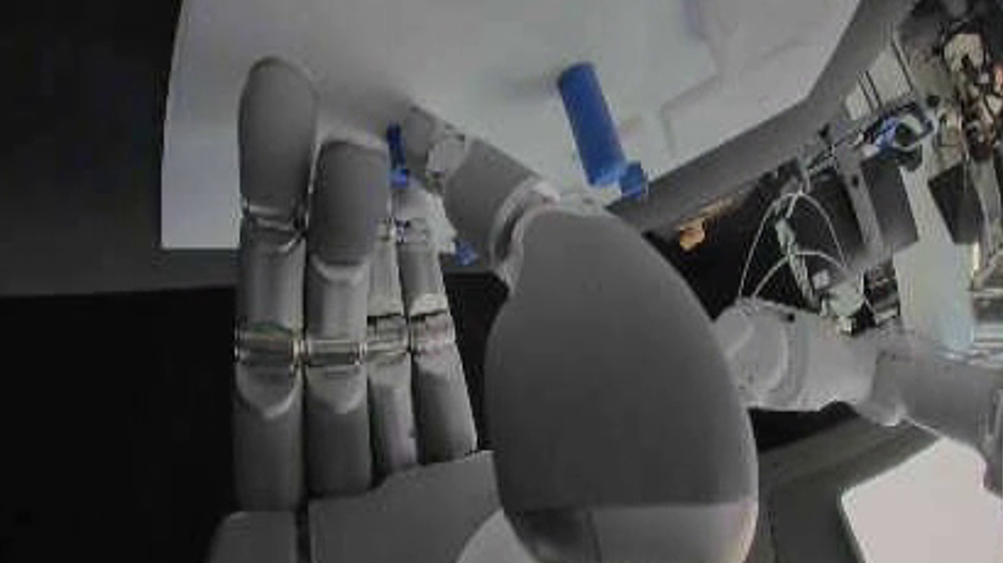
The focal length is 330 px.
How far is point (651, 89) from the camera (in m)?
0.163
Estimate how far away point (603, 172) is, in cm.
11.2
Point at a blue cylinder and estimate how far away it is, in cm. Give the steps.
Position in the image: (593, 126)
Edges: (573, 68), (611, 182)
Apparent size = √((611 - 573)² + (182 - 68)²) = 120 px
True size ≈ 4.0 cm
Distance = focal length × true size / apparent size = 330 × 4.0 / 120 = 11.0 cm
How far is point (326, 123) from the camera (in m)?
0.114
